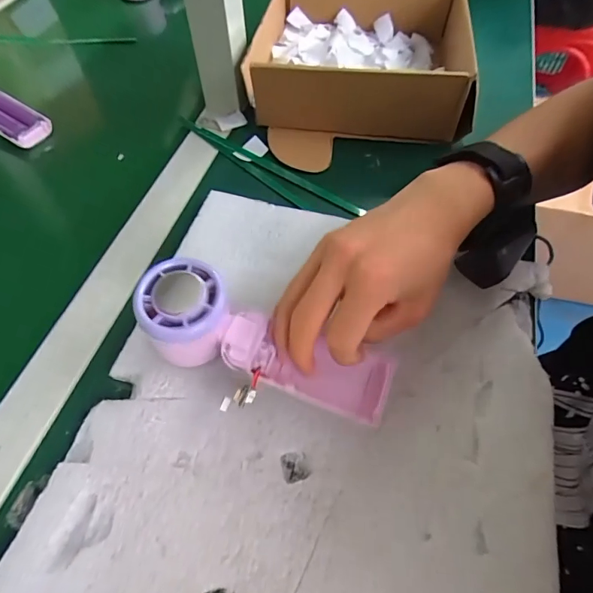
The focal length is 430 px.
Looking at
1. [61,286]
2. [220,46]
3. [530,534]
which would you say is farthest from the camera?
[61,286]

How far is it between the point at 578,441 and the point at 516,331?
10.7cm

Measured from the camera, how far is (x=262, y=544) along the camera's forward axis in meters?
0.247

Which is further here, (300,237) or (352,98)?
(352,98)

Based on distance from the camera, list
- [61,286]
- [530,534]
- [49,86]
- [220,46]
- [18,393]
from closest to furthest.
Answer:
1. [530,534]
2. [18,393]
3. [220,46]
4. [61,286]
5. [49,86]

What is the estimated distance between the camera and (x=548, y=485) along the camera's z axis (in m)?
0.256

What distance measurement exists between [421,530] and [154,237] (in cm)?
27.8

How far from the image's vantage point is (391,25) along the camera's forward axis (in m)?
0.493

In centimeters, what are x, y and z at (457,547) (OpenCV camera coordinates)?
(8.6, 13.3, 24.5)

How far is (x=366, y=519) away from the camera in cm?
25.3

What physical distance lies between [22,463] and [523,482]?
303 mm

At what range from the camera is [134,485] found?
261mm

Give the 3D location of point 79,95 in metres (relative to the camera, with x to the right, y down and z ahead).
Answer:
(-0.380, -0.352, 0.712)

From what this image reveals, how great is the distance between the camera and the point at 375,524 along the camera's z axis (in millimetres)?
252

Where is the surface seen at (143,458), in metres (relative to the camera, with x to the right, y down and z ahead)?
(-0.093, 0.096, 0.267)

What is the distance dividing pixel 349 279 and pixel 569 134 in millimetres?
209

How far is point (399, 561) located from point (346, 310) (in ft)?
0.445

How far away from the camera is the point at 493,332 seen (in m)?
0.307

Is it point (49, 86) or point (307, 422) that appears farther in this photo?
point (49, 86)

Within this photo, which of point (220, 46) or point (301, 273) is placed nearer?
point (301, 273)

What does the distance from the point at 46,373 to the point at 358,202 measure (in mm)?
282

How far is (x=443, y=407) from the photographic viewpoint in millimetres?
281

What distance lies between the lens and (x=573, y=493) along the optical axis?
12.24 inches
